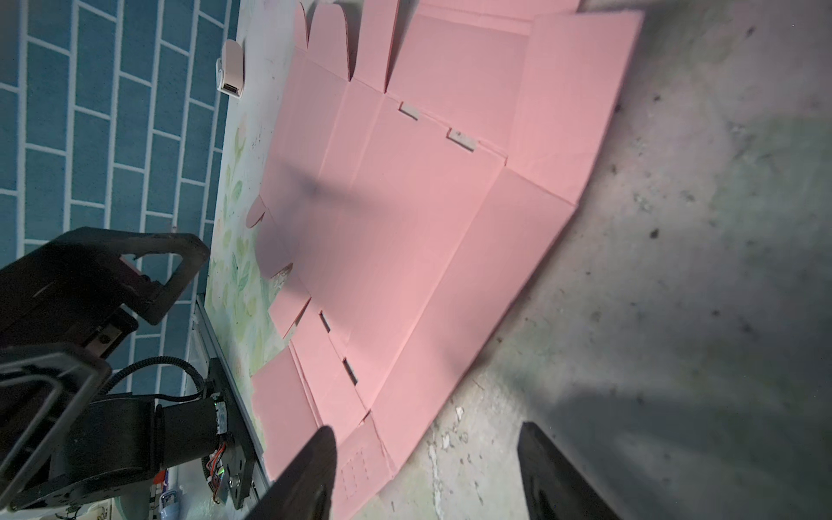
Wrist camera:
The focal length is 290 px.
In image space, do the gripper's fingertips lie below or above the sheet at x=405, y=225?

In the photo, the gripper's fingertips are below the sheet at x=405, y=225.

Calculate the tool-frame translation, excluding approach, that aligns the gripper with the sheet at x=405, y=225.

Move the gripper 7 millimetres left and 37 millimetres up.

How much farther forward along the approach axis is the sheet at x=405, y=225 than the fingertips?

Something like 90 millimetres.

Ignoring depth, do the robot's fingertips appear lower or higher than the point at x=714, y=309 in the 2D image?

In the 2D image, the robot's fingertips appear lower than the point at x=714, y=309.

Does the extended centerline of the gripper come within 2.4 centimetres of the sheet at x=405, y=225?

No.

